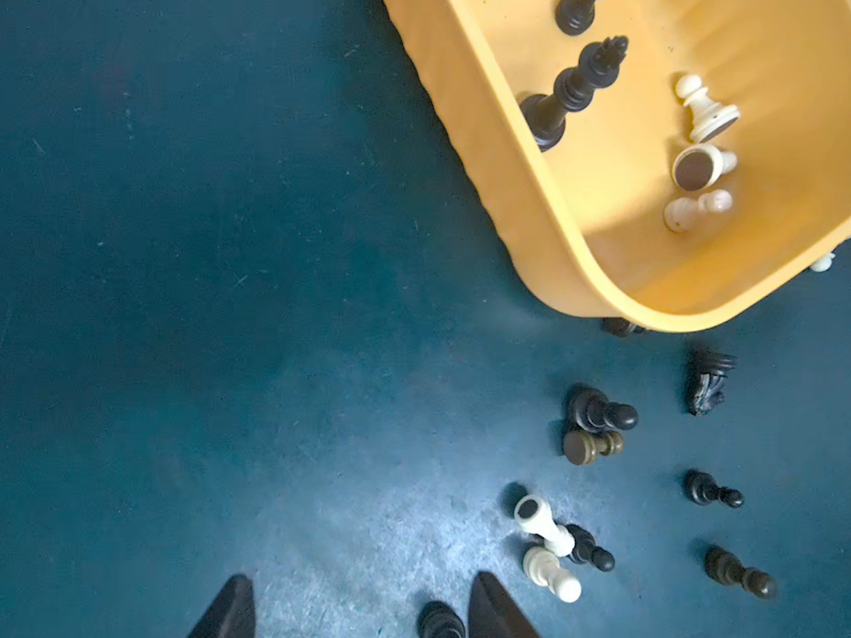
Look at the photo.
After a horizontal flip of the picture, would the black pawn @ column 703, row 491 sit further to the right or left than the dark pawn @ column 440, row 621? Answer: Left.
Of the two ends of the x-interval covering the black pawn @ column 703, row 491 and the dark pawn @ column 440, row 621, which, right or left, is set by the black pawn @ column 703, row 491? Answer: Right.
